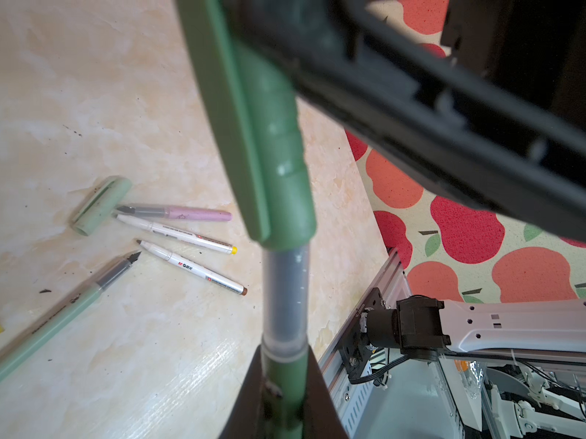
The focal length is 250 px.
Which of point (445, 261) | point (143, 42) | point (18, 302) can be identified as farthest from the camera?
point (445, 261)

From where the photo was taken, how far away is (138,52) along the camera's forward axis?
0.27 m

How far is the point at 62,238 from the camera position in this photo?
186 millimetres

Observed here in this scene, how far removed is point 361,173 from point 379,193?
0.245 ft

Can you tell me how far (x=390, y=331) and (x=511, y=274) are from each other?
0.39 m

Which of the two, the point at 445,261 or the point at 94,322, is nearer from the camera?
the point at 94,322

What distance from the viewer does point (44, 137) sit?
19.2cm

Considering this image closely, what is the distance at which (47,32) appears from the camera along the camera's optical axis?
209 mm

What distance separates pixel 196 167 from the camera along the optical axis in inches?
11.54

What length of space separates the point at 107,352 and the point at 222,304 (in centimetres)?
11.0

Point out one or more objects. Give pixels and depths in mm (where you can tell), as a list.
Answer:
- dark green cap [270,152]
- dark green pen [284,379]
- pale green cap [101,205]: 202 mm

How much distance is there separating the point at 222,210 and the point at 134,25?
0.23 m

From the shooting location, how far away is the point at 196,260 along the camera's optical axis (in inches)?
10.54

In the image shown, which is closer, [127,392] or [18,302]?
[18,302]

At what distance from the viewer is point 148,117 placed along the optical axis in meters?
0.26

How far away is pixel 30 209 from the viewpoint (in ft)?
0.58

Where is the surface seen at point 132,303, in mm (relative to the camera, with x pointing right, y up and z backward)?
(-142, -69, -213)

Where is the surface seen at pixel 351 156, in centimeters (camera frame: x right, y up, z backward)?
(15.3, 15.7, -65.9)
